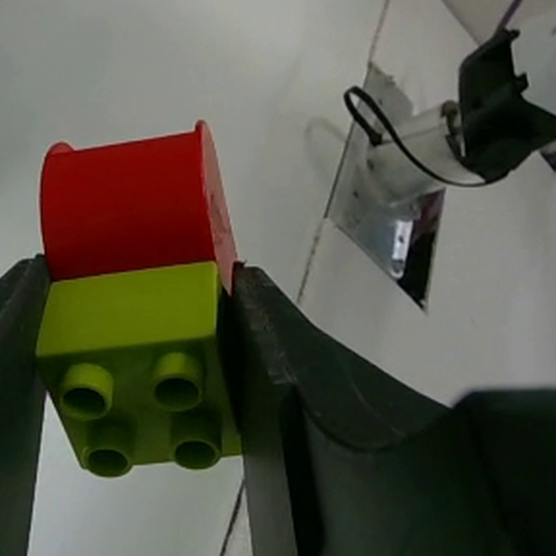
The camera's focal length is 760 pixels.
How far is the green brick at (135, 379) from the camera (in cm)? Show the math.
Real span ≈ 3.4 cm
Endpoints: (123, 272), (145, 462)
Span in pixels = √((145 - 123)² + (462 - 272)²) = 191 px
Distance = focal length · real span / span in pixels = 760 · 3.4 / 191 = 13.5 cm
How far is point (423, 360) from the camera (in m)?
0.61
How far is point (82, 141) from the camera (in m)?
0.47
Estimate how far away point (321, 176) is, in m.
0.61
